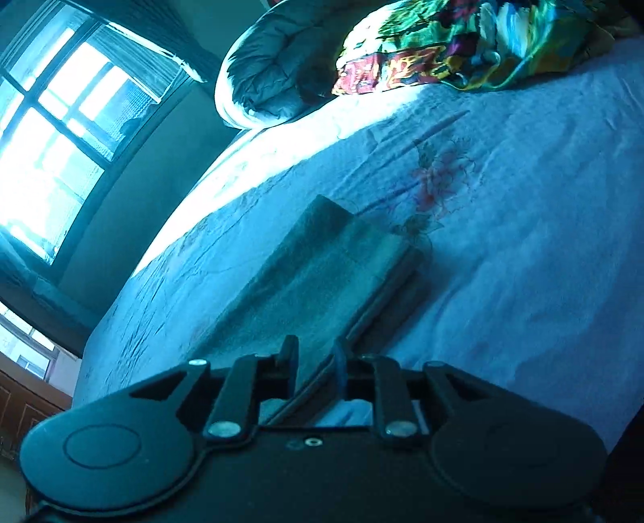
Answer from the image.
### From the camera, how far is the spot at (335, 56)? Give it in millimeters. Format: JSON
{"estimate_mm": 525}

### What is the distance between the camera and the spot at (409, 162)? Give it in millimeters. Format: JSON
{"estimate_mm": 266}

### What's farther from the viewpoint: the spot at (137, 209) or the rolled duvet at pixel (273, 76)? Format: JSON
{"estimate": "spot at (137, 209)"}

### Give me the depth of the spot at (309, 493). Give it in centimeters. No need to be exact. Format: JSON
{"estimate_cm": 4}

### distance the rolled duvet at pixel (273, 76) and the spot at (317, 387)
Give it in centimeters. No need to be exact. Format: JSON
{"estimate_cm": 70}

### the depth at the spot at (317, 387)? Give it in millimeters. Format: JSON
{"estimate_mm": 180}

